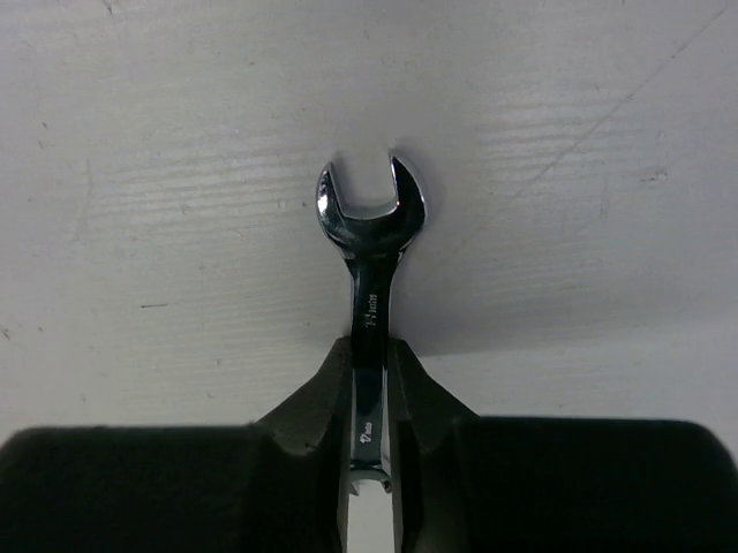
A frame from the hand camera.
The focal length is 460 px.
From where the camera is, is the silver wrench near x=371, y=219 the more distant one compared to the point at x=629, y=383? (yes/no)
no
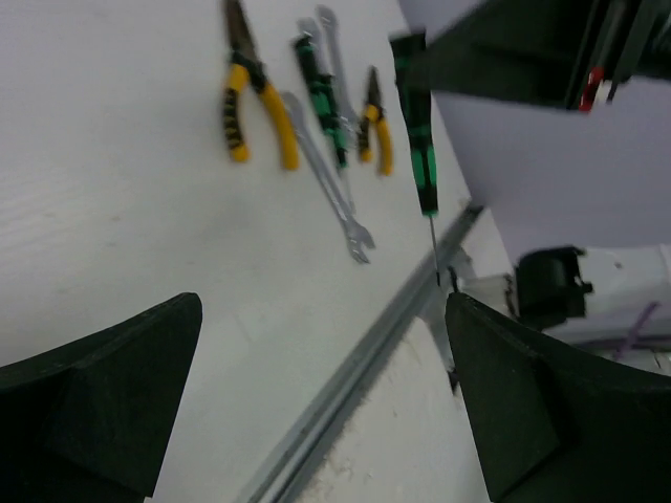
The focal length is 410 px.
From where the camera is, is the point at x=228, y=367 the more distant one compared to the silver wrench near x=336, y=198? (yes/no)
no
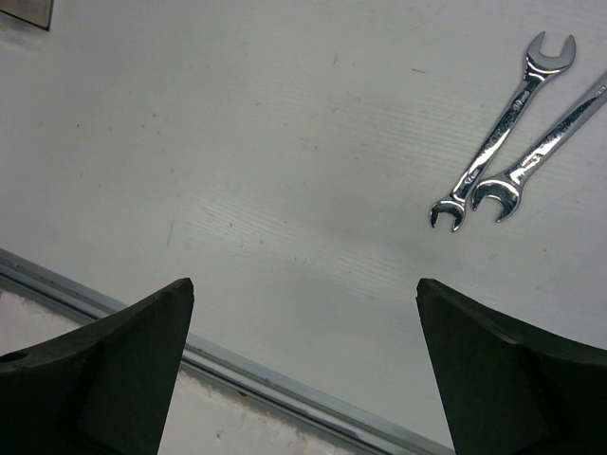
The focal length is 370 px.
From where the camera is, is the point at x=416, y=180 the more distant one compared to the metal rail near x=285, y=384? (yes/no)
no
